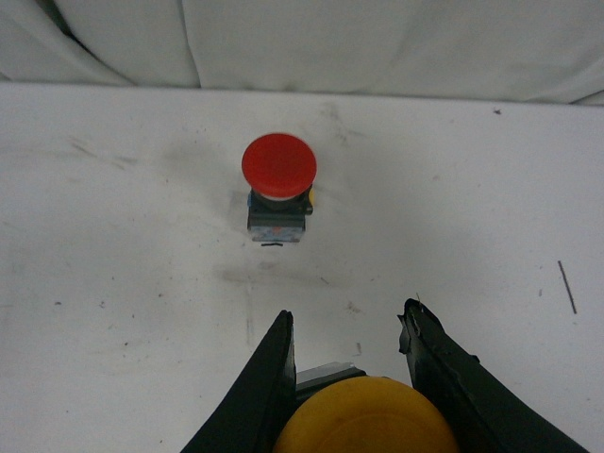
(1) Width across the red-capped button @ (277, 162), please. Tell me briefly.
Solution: Looks like 3.9 cm.
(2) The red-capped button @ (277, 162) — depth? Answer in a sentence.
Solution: That's 20.0 cm.
